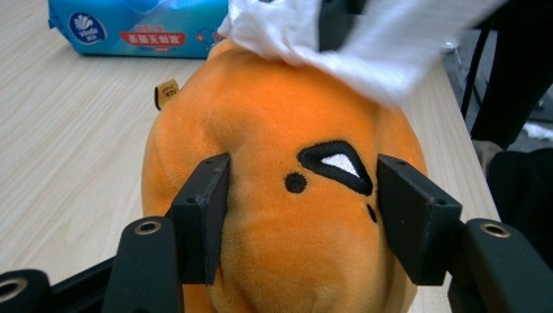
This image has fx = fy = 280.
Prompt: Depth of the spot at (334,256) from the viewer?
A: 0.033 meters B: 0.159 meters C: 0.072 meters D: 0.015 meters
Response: C

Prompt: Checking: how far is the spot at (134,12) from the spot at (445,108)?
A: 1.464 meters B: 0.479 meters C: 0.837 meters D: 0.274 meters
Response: D

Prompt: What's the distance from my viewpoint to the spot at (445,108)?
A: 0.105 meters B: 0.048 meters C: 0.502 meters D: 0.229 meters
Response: D

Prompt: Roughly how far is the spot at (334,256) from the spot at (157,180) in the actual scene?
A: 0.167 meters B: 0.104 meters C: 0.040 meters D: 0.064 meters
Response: D

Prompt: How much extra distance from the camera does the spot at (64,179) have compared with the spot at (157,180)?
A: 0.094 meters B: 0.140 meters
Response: A

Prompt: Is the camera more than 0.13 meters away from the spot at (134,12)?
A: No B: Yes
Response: B

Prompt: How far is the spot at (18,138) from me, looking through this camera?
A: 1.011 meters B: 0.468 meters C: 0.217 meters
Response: C

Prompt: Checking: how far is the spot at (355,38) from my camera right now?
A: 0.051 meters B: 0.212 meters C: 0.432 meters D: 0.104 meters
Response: D

